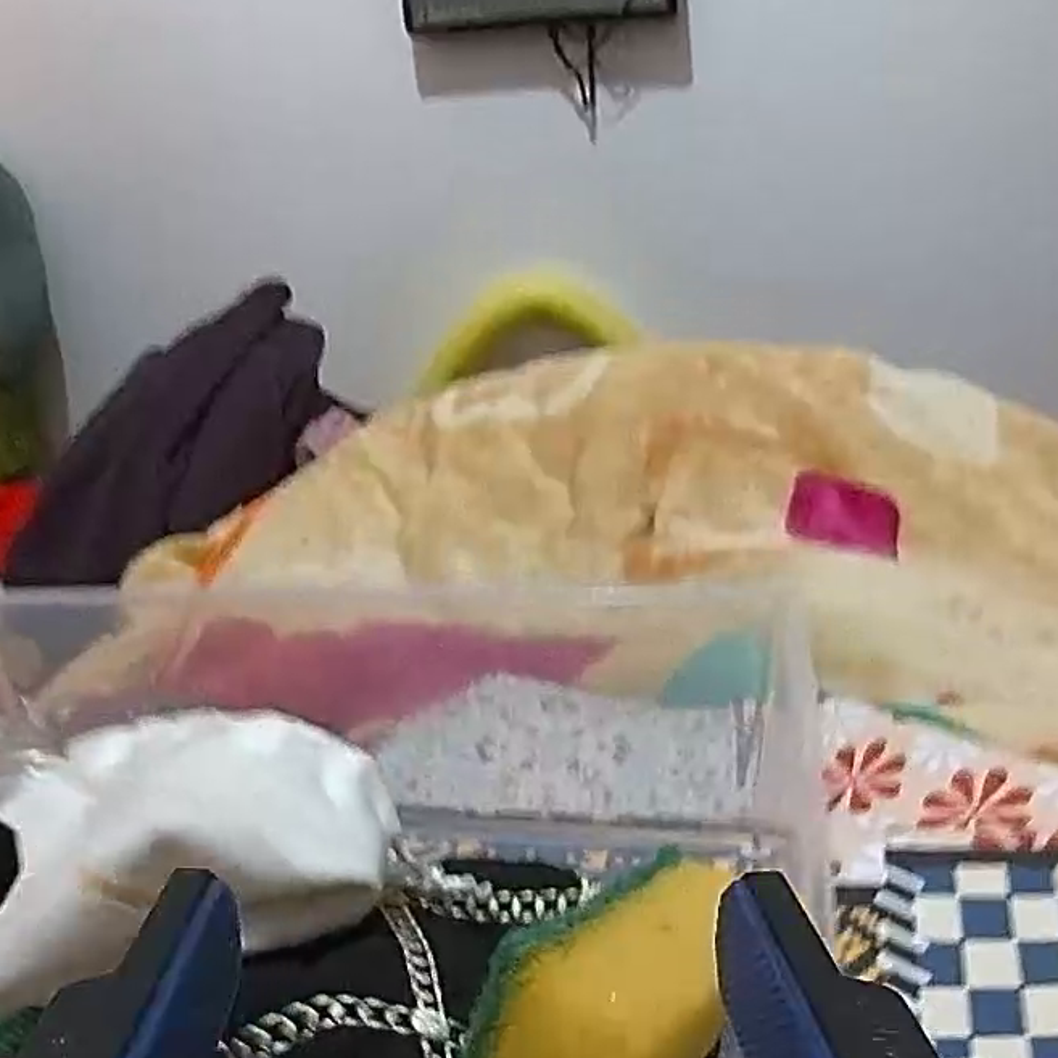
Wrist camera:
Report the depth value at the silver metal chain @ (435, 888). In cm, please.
~21.5cm

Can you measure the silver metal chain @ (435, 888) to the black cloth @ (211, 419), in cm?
~76.7cm

